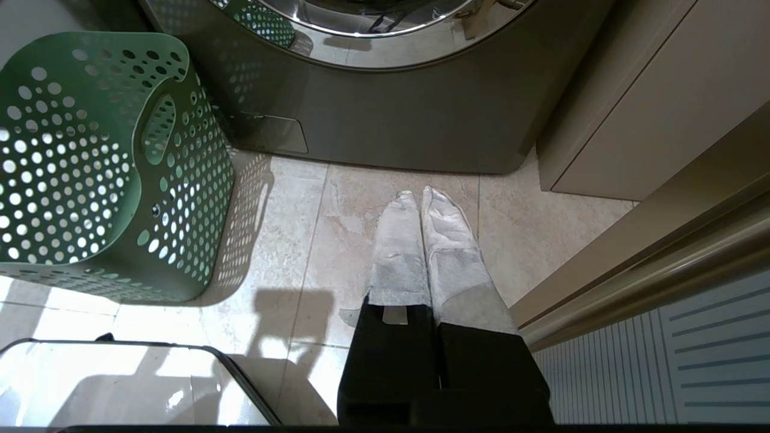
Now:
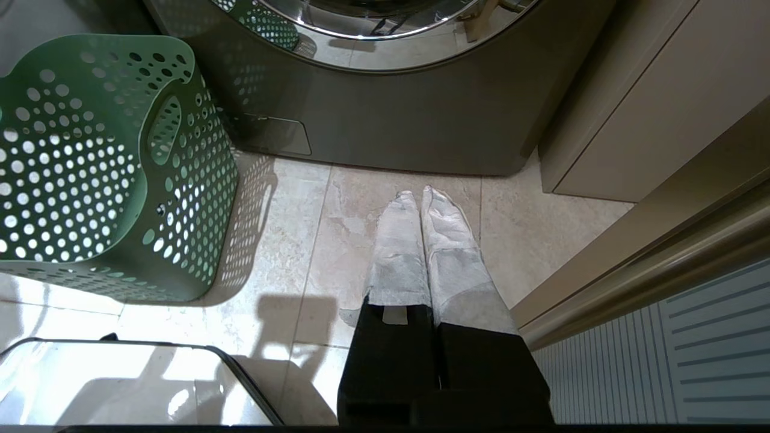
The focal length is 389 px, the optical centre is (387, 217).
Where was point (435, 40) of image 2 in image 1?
[433, 37]
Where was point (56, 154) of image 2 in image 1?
[49, 153]
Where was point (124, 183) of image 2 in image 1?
[118, 182]
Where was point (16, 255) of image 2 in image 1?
[9, 256]
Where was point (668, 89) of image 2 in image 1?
[667, 87]
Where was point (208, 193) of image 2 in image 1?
[204, 193]
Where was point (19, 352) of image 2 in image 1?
[14, 352]
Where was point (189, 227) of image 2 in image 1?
[184, 227]
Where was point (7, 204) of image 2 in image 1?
[1, 205]
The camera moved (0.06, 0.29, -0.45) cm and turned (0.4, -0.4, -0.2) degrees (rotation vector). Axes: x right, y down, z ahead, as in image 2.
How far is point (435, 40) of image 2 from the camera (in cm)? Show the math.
Same point in image 1: (433, 37)
Lens distortion: small
With the camera's turn undone = (433, 37) rotated by (-0.4, 0.4, 0.2) degrees = (436, 40)
Shift in x = 436 - 435 = 1 px, too small to triangulate
Estimated depth ≈ 53.2 cm
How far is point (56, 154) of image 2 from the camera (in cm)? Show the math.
Same point in image 1: (49, 153)
Lens distortion: small
With the camera's turn undone = (49, 153) rotated by (-0.4, 0.4, 0.2) degrees = (54, 155)
Shift in x = 54 - 56 = -2 px, too small to triangulate
Estimated depth ≈ 64.1 cm
